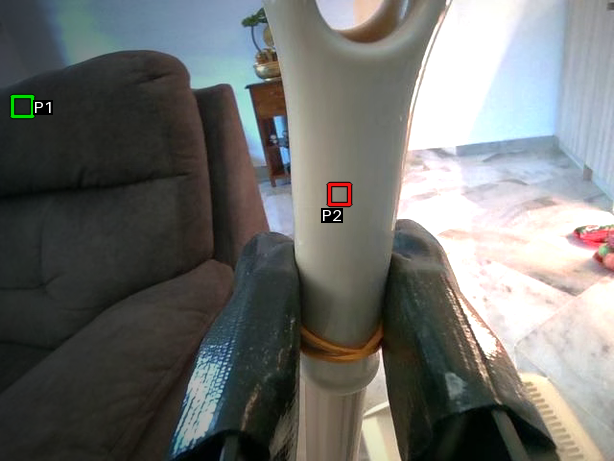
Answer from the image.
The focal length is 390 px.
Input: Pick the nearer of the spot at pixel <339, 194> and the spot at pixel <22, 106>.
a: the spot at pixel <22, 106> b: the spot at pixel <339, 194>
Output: b: the spot at pixel <339, 194>
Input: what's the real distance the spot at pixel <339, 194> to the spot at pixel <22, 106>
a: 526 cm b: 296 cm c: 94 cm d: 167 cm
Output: c: 94 cm
